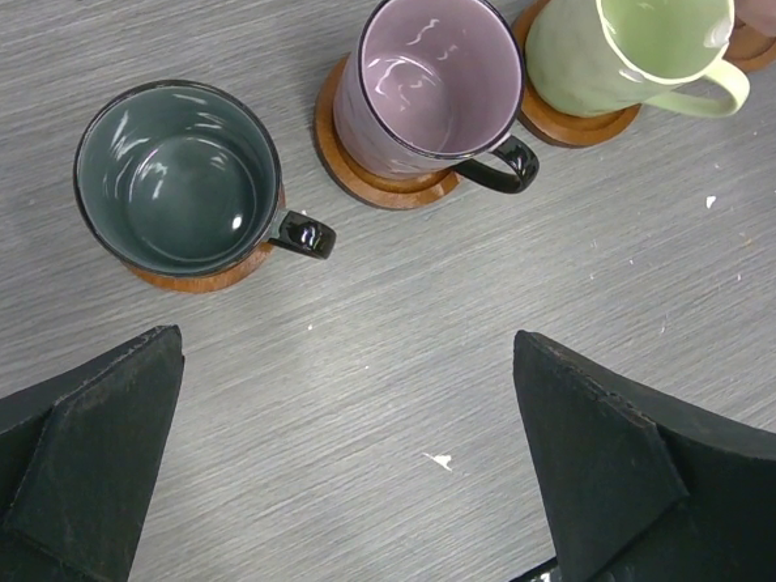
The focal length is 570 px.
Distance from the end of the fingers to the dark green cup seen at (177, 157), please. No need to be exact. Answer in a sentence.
From the fingertips, the distance to the dark green cup seen at (177, 157) comes to 22 centimetres.
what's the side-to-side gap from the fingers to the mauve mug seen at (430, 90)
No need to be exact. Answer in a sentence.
The lateral shift required before the jaws line up with the mauve mug seen at (430, 90) is 5 centimetres right.
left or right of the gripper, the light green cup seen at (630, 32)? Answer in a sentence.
To line up with the light green cup seen at (630, 32), the gripper must shift right.
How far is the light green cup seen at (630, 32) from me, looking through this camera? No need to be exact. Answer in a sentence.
The distance from the camera to the light green cup seen at (630, 32) is 36 centimetres.
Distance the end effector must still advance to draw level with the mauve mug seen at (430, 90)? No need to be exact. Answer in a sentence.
The forward offset of the mauve mug seen at (430, 90) from the gripper's fingertips along the gripper's pointing direction is 24 centimetres.
